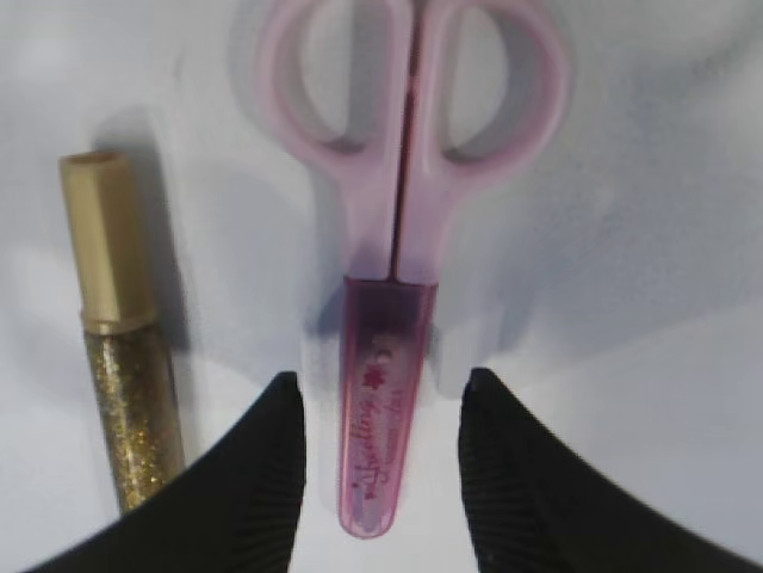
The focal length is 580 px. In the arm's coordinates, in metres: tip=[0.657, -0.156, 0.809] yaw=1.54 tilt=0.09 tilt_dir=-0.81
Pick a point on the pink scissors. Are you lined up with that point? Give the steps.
Pink scissors: pixel (398, 288)
Going straight down, the gripper lands at: (378, 383)
Offset right in the picture: about 0.003 m
Offset up in the picture: about 0.022 m
Picture right, in the arm's axes = (cos(yaw), sin(yaw)) = (cos(1.54), sin(1.54)) = (0.031, 1.000)
Picture up, in the arm's axes = (-sin(yaw), cos(yaw)) = (-1.000, 0.031)
Move = offset right * picture right + offset up * picture up = 0.003 * (0.031, 1.000) + 0.022 * (-1.000, 0.031) = (-0.022, 0.004) m
New position = tip + move = (0.657, -0.156) + (-0.022, 0.004) = (0.635, -0.152) m
Distance to move = sqrt((-0.022)^2 + 0.004^2) = 0.022 m
Lined up (within 0.02 m)? 0.022 >= 0.02, so no
